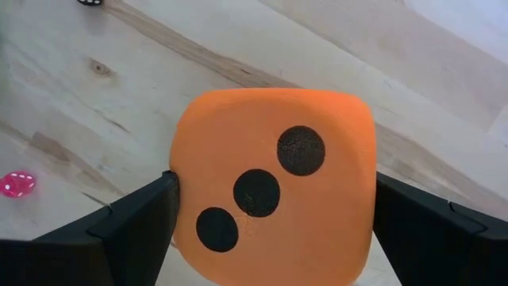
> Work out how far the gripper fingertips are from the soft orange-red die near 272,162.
22 mm
